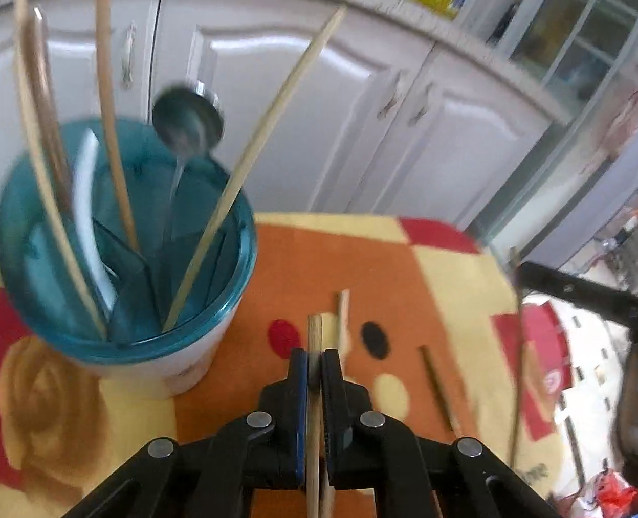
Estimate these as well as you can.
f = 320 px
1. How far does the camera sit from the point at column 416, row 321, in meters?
0.297 meters
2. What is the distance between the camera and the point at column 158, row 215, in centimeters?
16.2 centimeters
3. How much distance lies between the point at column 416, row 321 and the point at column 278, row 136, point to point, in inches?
16.4 inches
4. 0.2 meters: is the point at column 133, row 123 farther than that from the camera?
no
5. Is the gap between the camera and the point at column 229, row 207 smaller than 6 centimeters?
no
